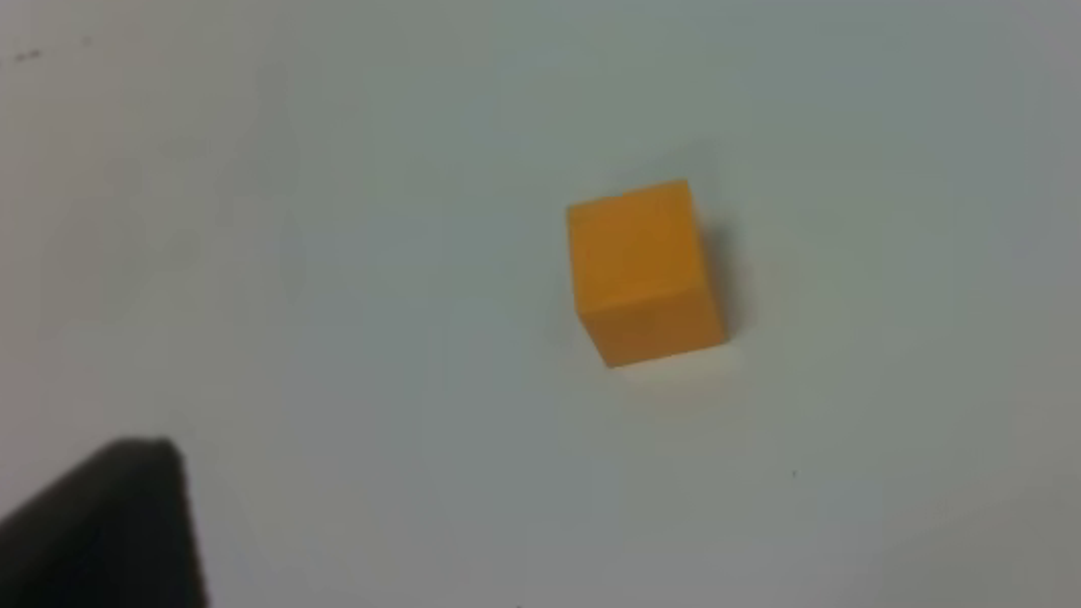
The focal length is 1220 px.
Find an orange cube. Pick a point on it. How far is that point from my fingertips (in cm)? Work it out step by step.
Where the fingertips would meet: pixel (666, 485), depth ~ 12.0 cm
Orange cube: pixel (643, 270), depth ~ 32.3 cm
Forward = object depth - fingertip depth = 32.3 - 12.0 = 20.3 cm
Right of the fingertips ~ 0.2 cm
Down from the fingertips ~ -0.4 cm
Total distance = sqrt(forward**2 + right**2 + down**2) = sqrt(20.3**2 + 0.2**2 + (-0.4)**2) = 20.3 cm
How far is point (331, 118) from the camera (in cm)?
42.3
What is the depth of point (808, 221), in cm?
36.2
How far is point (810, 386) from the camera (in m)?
0.330
